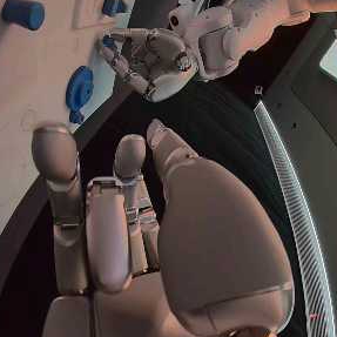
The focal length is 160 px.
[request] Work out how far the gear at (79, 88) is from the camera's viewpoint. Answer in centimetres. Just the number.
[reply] 21.5
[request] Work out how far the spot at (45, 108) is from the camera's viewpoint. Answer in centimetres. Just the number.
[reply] 17.0
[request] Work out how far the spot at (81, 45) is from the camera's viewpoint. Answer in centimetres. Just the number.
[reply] 18.6
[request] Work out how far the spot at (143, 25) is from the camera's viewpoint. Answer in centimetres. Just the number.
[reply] 36.9
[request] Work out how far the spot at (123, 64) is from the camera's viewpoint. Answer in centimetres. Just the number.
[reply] 22.7
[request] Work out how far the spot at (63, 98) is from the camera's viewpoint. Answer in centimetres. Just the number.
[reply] 20.4
